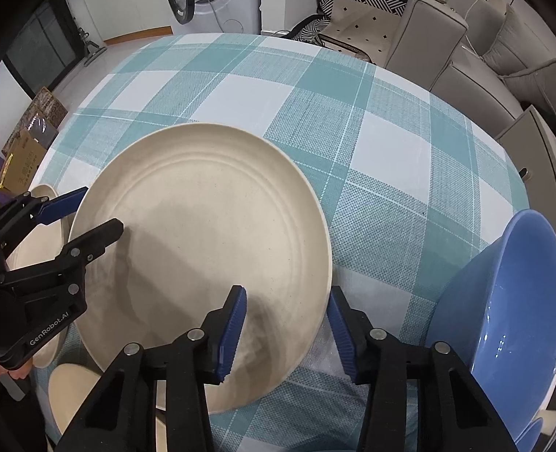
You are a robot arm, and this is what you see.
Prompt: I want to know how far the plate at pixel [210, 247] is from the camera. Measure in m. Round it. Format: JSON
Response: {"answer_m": 0.15}

